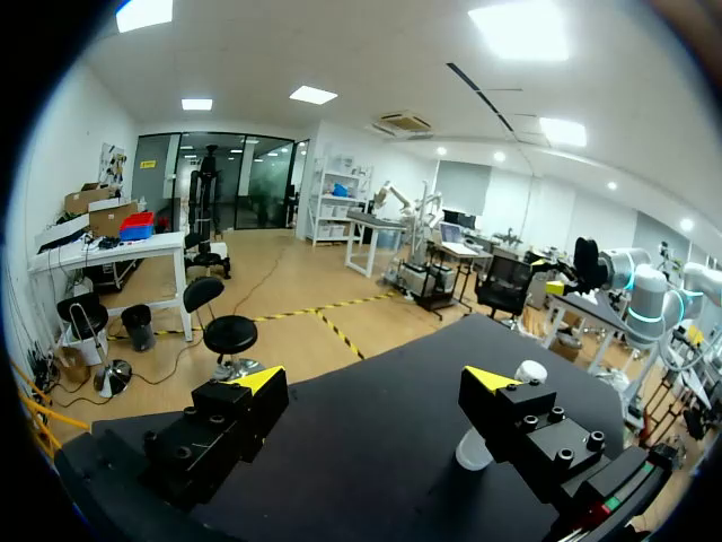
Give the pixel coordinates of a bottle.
x=472, y=452

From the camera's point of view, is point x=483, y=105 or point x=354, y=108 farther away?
point x=354, y=108

